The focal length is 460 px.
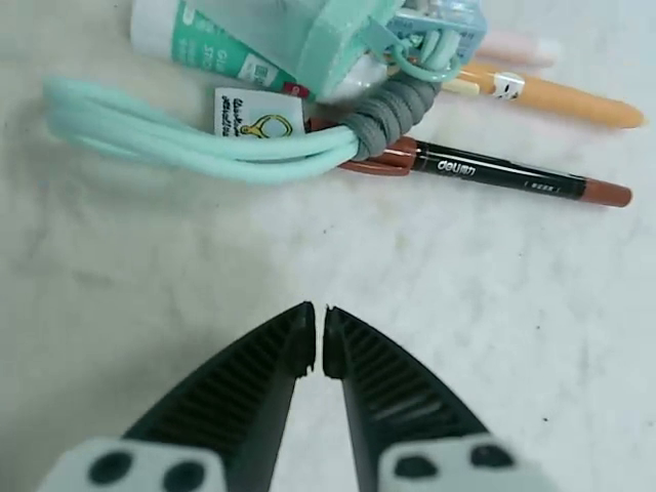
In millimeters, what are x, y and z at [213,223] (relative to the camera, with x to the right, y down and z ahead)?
(-38, -7, 138)

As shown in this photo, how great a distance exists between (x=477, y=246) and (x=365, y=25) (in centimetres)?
8.4

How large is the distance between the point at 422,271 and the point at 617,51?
14.3 cm

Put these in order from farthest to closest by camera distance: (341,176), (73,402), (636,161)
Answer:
(636,161), (341,176), (73,402)

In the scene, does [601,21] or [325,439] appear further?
[601,21]

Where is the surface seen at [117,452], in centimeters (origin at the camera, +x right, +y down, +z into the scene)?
(-3.5, 3.3, 7.3)

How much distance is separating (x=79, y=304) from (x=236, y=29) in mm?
85

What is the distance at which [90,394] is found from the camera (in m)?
0.12

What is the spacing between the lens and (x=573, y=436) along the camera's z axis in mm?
164

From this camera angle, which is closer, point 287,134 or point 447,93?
point 287,134

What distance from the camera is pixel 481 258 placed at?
0.541 feet

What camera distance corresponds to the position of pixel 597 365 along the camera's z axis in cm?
17.2

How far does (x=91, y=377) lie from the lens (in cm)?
12.1

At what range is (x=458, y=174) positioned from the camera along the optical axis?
160mm

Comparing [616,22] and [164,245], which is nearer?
[164,245]

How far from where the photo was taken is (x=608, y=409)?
0.17m

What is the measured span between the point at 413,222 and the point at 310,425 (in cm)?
7.3

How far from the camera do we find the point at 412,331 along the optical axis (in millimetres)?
152

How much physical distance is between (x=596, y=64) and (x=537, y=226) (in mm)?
83

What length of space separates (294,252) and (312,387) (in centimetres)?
4.1

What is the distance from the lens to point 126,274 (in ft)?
0.42

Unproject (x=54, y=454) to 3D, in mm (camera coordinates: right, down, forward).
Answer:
(-72, 52, 116)

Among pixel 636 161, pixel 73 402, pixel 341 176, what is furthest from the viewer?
pixel 636 161
